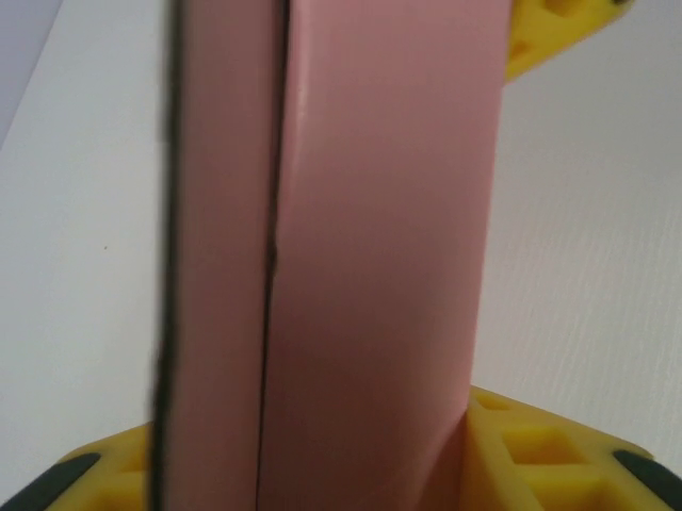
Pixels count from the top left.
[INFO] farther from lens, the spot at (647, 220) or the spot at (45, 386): The spot at (45, 386)
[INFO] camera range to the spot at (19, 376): 32 cm
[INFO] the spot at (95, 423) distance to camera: 28 cm
